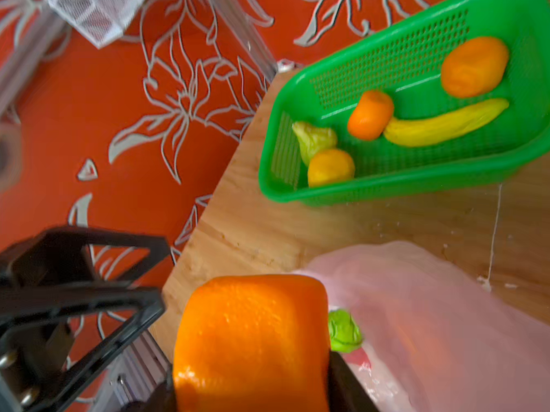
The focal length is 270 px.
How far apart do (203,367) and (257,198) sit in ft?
1.72

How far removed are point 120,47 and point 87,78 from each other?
0.292ft

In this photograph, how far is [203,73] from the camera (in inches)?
26.36

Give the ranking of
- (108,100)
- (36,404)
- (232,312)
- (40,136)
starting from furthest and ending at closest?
(108,100), (40,136), (36,404), (232,312)

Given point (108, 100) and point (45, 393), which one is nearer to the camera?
point (45, 393)

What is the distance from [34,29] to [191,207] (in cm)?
43.2

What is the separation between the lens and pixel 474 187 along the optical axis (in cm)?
37.3

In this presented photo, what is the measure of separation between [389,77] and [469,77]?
0.422ft

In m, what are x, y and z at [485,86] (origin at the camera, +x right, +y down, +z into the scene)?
(0.283, -0.151, 0.390)

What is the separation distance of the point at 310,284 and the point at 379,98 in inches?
16.31

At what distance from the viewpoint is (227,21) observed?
0.69 m

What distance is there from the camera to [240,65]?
0.74 meters

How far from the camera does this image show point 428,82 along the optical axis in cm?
47.2

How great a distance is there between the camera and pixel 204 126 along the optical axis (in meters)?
0.70

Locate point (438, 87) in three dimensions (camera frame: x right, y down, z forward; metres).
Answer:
(0.260, -0.178, 0.459)

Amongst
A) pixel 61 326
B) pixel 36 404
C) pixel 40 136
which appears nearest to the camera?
pixel 36 404

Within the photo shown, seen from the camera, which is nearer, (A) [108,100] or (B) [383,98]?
(B) [383,98]

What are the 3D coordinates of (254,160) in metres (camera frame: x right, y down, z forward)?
(-0.053, -0.102, 0.658)

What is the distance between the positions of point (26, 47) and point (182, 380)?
0.59m

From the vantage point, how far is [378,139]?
479mm

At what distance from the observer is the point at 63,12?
1.417 feet

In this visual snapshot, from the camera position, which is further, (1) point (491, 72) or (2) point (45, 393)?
(1) point (491, 72)

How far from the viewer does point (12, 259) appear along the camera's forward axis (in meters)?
0.15
